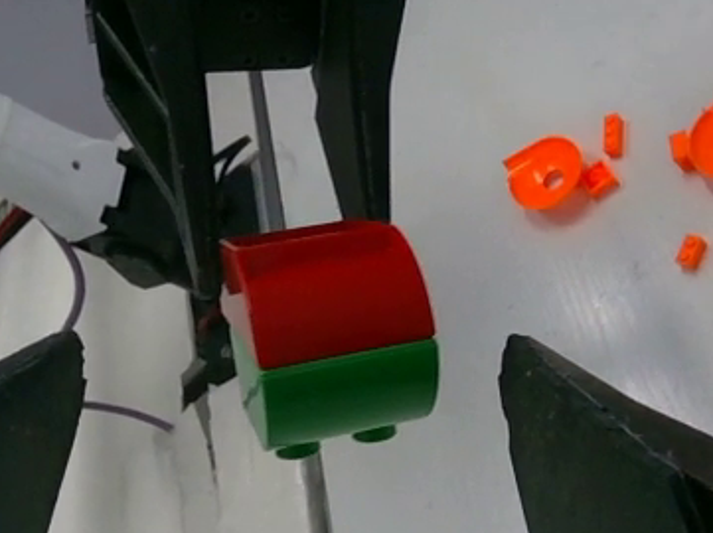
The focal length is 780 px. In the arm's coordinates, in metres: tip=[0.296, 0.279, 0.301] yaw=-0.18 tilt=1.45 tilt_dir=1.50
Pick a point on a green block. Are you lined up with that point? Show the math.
Green block: pixel (352, 393)
Where the gripper would land if lowered straight down: (290, 349)
Error right in the image ~ 0.016 m
Error up in the image ~ -0.012 m
Image right, in the arm's axes = (cos(yaw), sin(yaw)) = (cos(-0.18), sin(-0.18)) = (0.984, -0.179)
Image up, in the arm's axes = (-sin(yaw), cos(yaw)) = (0.179, 0.984)
Move = error right * image right + error up * image up = 0.016 * (0.984, -0.179) + (-0.012) * (0.179, 0.984) = (0.014, -0.015) m
Target = tip + move = (0.296, 0.279) + (0.014, -0.015) = (0.310, 0.264) m
Length of the move = sqrt(0.014**2 + (-0.015)**2) = 0.021 m
Lined up (within 0.02 m)? 0.021 >= 0.02, so no
